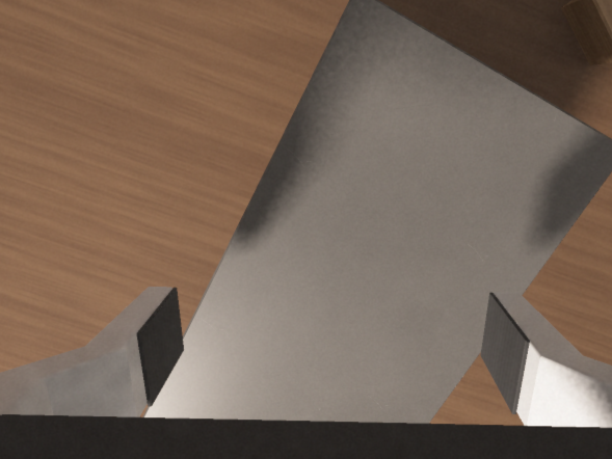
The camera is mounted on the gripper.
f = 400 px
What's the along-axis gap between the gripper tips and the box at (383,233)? 1.0 inches.
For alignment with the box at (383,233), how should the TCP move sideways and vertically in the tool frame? Right by 0.7 inches; up by 0.8 inches.
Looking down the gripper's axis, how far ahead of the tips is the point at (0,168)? 4.3 inches.
